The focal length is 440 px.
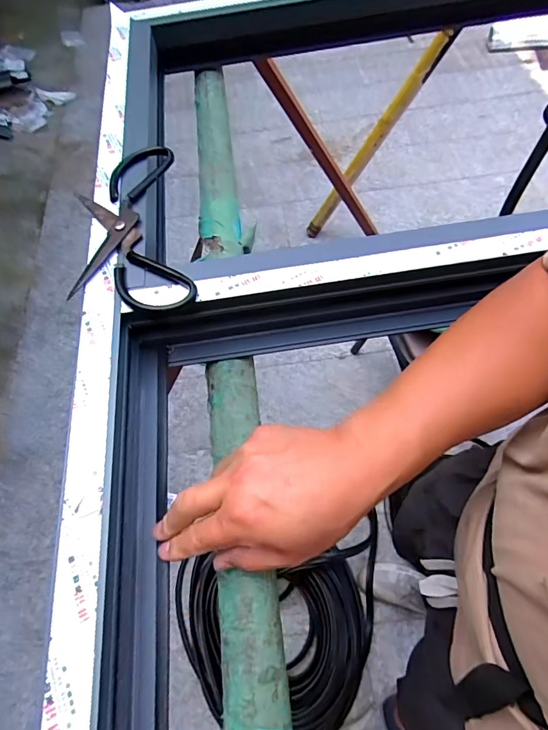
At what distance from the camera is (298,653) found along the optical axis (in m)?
1.244

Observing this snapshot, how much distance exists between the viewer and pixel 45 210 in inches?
92.82

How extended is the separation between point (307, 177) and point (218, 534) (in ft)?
7.738

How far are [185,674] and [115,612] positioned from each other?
1.188 meters

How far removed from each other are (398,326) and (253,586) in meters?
0.290

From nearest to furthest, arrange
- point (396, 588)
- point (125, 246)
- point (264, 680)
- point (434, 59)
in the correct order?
1. point (264, 680)
2. point (125, 246)
3. point (396, 588)
4. point (434, 59)

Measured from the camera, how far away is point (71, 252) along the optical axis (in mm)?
2137

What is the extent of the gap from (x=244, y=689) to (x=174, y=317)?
1.040 ft

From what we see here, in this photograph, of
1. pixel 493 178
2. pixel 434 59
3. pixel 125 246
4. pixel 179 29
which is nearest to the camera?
pixel 125 246

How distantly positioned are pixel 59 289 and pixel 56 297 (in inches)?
1.96

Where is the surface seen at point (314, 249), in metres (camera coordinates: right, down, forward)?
(0.039, -0.112, 0.431)

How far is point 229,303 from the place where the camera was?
1.394 feet

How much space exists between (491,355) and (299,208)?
1.992 metres

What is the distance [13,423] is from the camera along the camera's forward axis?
1.710 metres

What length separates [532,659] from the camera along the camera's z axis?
1.026 feet

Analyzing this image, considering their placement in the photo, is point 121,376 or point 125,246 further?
point 125,246

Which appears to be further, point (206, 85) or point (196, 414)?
point (196, 414)

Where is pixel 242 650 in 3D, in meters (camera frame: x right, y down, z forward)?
(-0.025, 0.223, 0.345)

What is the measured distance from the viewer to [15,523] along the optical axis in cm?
151.2

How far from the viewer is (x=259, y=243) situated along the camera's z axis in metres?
2.022

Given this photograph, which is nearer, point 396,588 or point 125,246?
point 125,246

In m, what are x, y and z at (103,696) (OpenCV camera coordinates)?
(-0.112, 0.217, 0.290)

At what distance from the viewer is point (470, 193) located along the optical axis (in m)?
2.223
